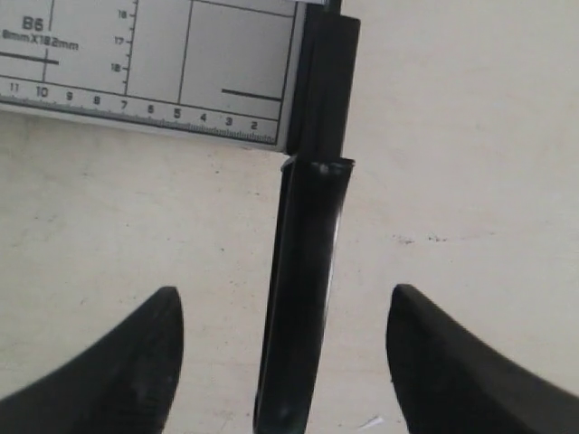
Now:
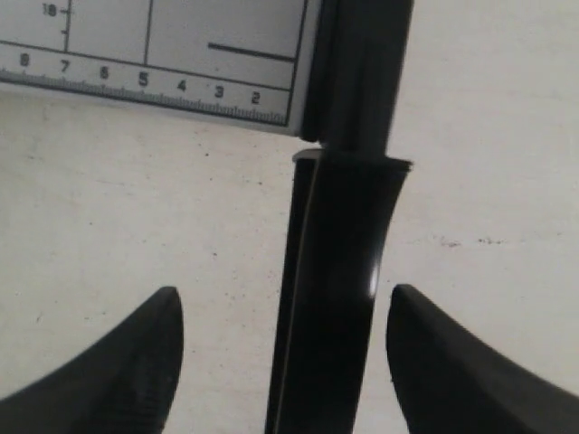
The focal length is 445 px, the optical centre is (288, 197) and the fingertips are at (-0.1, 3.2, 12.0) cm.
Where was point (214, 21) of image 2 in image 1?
[227, 74]
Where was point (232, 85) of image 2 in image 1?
[238, 117]
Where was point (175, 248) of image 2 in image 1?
[191, 244]
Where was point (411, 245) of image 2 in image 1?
[374, 243]
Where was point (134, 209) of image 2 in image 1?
[161, 214]
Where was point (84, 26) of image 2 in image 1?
[138, 78]
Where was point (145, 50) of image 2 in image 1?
[179, 93]
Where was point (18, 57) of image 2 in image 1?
[92, 98]
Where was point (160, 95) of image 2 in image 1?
[188, 124]
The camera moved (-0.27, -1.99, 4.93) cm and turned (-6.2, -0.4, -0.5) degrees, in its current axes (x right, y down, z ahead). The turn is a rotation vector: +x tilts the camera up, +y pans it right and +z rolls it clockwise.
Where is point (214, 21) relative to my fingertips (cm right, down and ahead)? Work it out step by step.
In image 1: (227, 74)
Lens distortion: small
Without the rotation = (227, 74) rotated by (6.2, 0.4, 0.5) degrees = (229, 20)
Shift in x = 229 - 214 = 15 px
Pixels from centre = 229 - 288 = -59 px
Depth = (focal length × move right - pixels from centre × move ahead) / shift = (445 × (-0.27) - (-59) × 4.93) / 15 = (-120.15 - (-290.87)) / 15 = 170.72 / 15 = 11.4 cm
Right of the camera = (x - centre x) × depth / focal length = (214 - 288) × 11.4 / 445 = -1.9 cm
Down from the camera = (y - centre y) × depth / focal length = (21 - 197) × 11.4 / 445 = -4.5 cm
From the fingertips = (right, down, depth) - fingertips = (-1.9, -4.5, 11.4) - (-0.1, 3.2, 12.0) = (-1.8, -7.7, -0.6) cm
Between the fingers? no
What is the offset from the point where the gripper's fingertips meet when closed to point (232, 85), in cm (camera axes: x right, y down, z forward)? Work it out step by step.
In image 1: (238, 117)
Lens distortion: small
Without the rotation = (238, 117) rotated by (6.2, 0.4, 0.5) degrees = (241, 66)
Shift in y = 66 - 85 = -19 px
Pixels from centre = 66 - 197 = -131 px
Depth = (focal length × move down - pixels from centre × move ahead) / shift = (445 × (-1.99) - (-131) × 4.93) / (-19) = (-885.55 - (-645.83)) / (-19) = -239.72 / (-19) = 12.6 cm
Right of the camera = (x - centre x) × depth / focal length = (232 - 288) × 12.6 / 445 = -1.6 cm
Down from the camera = (y - centre y) × depth / focal length = (85 - 197) × 12.6 / 445 = -3.2 cm
From the fingertips = (right, down, depth) - fingertips = (-1.6, -3.2, 12.6) - (-0.1, 3.2, 12.0) = (-1.5, -6.4, 0.6) cm
Between the fingers? no
